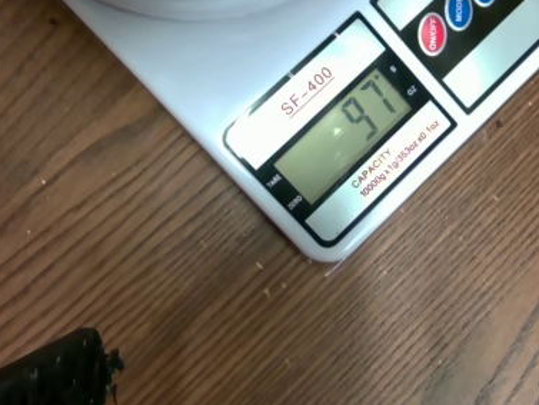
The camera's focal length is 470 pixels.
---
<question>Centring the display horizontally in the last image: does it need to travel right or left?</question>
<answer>left</answer>
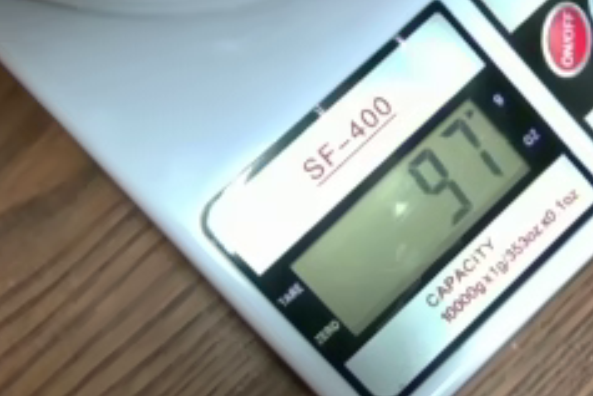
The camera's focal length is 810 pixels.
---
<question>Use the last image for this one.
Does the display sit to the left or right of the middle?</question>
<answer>right</answer>
